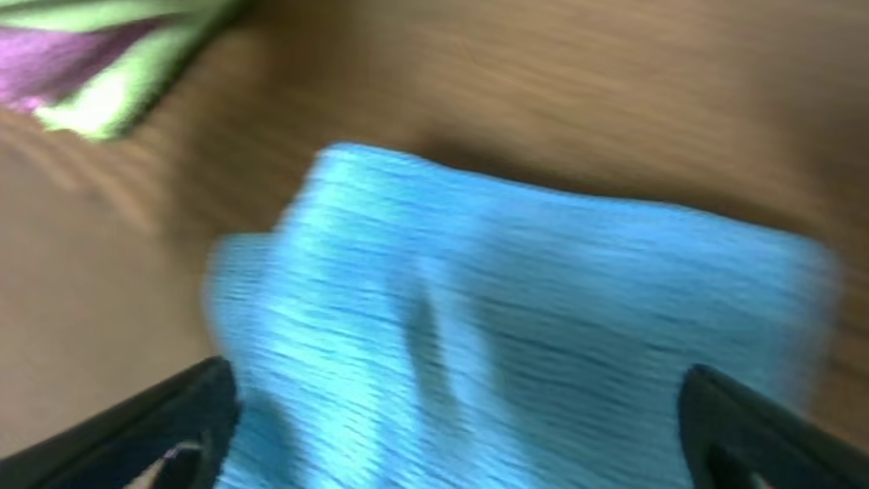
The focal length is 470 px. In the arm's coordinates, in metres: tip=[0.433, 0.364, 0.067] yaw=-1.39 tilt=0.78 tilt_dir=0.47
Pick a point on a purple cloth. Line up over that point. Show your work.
Purple cloth: pixel (52, 60)
Where the gripper would land: (508, 391)
Gap right in the image ≈ -0.198 m
Gap up in the image ≈ 0.142 m
Image right, in the arm's axes = (cos(yaw), sin(yaw)) = (cos(-1.39), sin(-1.39)) = (0.180, -0.984)
Image up, in the arm's axes = (-sin(yaw), cos(yaw)) = (0.984, 0.180)
Move = gap right × image right + gap up × image up = -0.198 × (0.180, -0.984) + 0.142 × (0.984, 0.180) = (0.104, 0.220) m
Goal = tip + move = (0.433, 0.364) + (0.104, 0.220) = (0.537, 0.584) m
Distance to move = √(0.104² + 0.220²) = 0.243 m
Lined up to begin with (within 0.02 m)? 0.243 ≥ 0.02, so no
